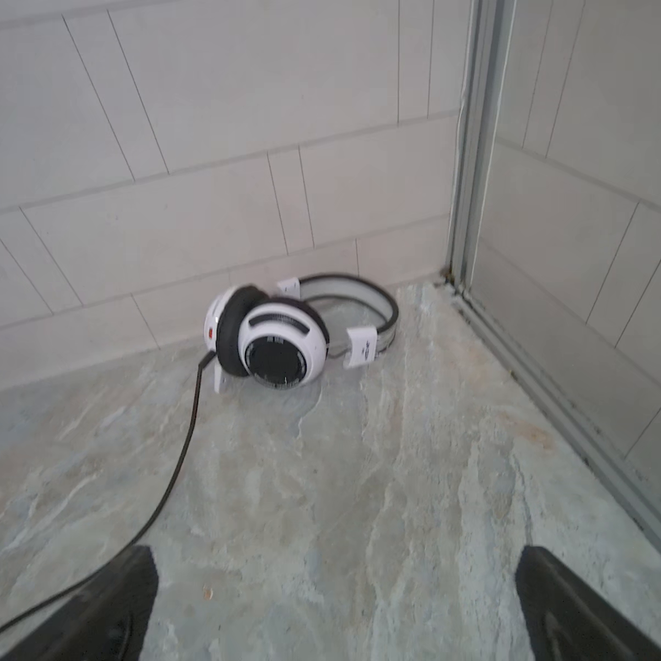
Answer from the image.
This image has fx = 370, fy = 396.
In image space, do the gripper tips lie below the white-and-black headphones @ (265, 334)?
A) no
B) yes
B)
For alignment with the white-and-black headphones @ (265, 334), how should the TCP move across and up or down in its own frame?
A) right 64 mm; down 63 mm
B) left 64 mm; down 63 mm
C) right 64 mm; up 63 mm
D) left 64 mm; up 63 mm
B)
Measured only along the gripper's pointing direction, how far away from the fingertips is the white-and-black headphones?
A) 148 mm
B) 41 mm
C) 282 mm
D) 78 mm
C)
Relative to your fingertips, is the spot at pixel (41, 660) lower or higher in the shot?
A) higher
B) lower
B)
